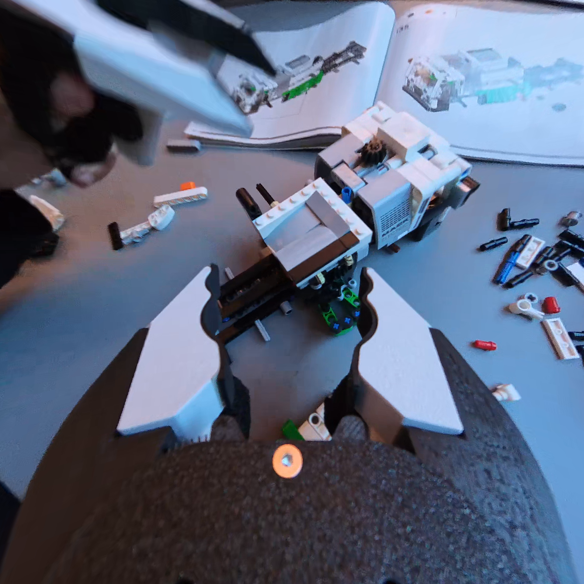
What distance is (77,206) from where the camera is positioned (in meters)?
0.27

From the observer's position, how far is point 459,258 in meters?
0.18

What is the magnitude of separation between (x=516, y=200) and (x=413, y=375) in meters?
0.20

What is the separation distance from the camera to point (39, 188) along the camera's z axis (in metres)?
0.29

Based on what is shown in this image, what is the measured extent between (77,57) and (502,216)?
0.813 feet

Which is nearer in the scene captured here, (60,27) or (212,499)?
(212,499)

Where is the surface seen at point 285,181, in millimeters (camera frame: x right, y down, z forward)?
(-6, -102, 227)

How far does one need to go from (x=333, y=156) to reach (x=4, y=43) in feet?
0.47

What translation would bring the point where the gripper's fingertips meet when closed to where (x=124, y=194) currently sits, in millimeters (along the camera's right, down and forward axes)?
(-177, -88, 107)

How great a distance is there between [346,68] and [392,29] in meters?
0.08

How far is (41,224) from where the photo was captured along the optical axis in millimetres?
208

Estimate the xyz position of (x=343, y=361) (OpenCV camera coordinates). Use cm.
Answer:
(3.5, 4.8, 16.8)

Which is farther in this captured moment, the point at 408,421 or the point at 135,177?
the point at 135,177

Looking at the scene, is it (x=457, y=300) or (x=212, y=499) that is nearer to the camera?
(x=212, y=499)

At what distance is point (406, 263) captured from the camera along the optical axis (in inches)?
7.16

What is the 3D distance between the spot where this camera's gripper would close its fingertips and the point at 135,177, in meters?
0.23

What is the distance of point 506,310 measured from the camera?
16.0 centimetres

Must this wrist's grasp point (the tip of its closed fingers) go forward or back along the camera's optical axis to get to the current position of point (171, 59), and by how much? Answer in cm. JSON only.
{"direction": "back", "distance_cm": 5.5}

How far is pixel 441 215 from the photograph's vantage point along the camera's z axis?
0.536 ft

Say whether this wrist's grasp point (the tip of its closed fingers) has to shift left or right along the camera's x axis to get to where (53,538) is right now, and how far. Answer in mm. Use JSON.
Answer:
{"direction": "left", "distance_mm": 41}

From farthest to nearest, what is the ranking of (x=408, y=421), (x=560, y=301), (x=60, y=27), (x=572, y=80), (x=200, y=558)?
(x=572, y=80), (x=560, y=301), (x=60, y=27), (x=408, y=421), (x=200, y=558)

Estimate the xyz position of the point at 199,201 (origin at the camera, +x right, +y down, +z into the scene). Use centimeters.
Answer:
(-9.0, -8.8, 23.8)

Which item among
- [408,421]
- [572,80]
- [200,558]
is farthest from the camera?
[572,80]

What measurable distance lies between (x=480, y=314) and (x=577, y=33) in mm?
282

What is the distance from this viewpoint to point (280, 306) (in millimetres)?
182

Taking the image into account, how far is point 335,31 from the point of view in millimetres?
258

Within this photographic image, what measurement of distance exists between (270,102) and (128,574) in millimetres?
328
